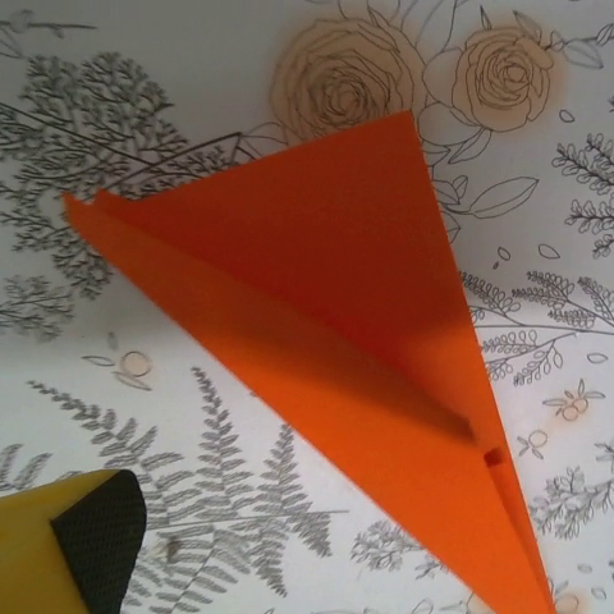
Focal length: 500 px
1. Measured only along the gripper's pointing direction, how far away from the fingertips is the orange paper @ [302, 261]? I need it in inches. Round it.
Estimated 2 in.
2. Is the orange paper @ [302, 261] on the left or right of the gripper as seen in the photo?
Left!
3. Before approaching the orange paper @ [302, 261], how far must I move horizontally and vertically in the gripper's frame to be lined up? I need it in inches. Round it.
You'd move 1 in left and 1 in up.
